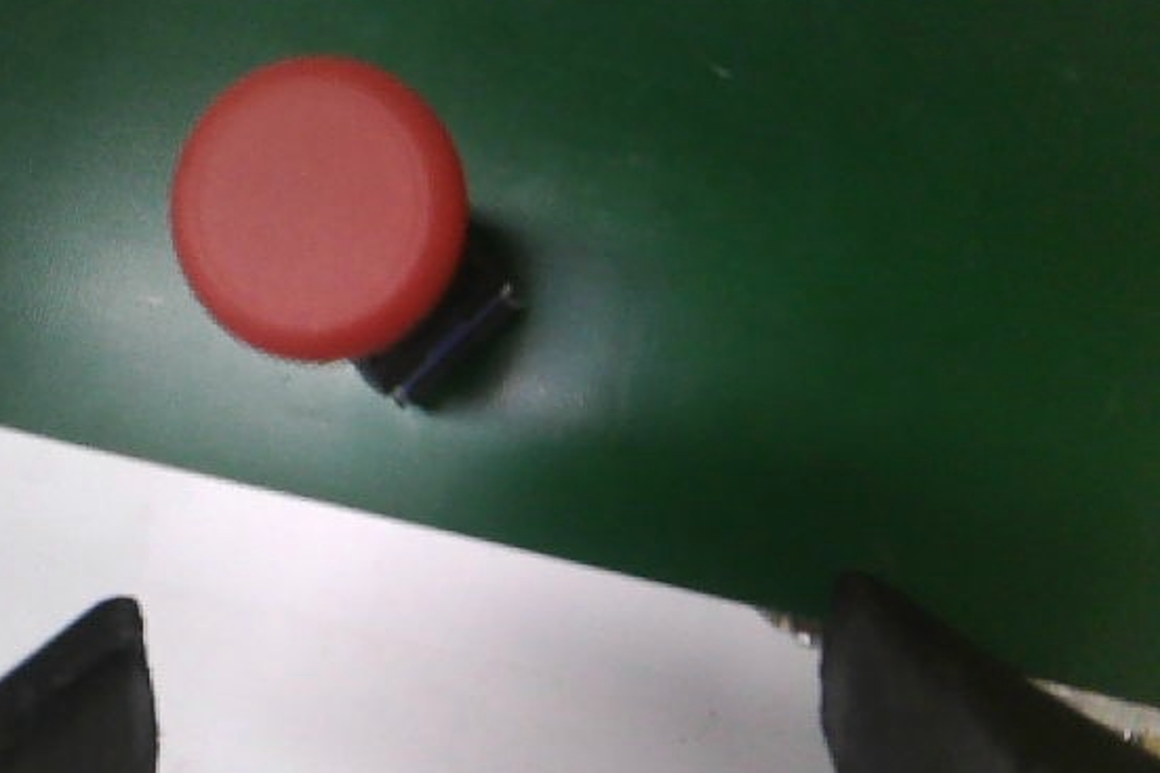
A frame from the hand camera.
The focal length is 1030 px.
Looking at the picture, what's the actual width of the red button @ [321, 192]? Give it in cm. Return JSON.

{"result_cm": 3.3}

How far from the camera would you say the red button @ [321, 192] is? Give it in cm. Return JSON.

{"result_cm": 11.4}

